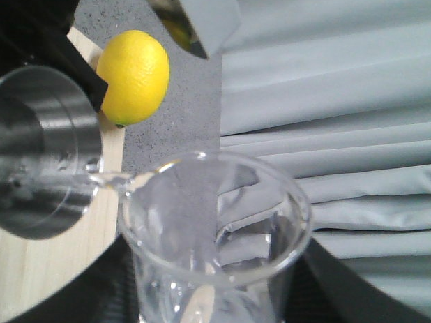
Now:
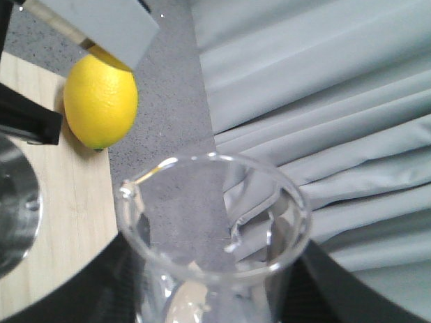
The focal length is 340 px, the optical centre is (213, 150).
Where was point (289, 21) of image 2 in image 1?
[318, 42]
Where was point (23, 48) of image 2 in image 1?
hidden
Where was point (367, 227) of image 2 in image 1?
[351, 259]
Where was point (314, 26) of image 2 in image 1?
[341, 53]
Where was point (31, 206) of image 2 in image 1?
[90, 169]
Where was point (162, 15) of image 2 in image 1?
hidden
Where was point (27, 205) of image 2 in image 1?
[87, 167]
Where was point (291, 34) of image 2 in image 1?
[316, 56]
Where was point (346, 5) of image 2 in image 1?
[376, 41]
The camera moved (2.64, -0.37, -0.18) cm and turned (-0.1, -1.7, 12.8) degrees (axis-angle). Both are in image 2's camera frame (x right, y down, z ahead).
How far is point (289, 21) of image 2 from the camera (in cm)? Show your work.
Same point in image 1: (318, 42)
Lens distortion: small
Corrected for the turn = (318, 42) rotated by (0.1, 1.7, -12.8) degrees = (302, 19)
Disparity in x = 302 - 289 = 13 px
Pixels from centre = 302 - 213 = 89 px
Depth = (focal length · move right - pixels from centre · move ahead) / disparity = (340 · 2.64 - 89 · (-0.18)) / 13 = (897.6 - (-16.02)) / 13 = 913.62 / 13 = 70.3 cm
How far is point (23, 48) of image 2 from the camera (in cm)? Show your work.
Same point in image 1: hidden, so can't triangulate
Depth by eye ≈ 32.1 cm
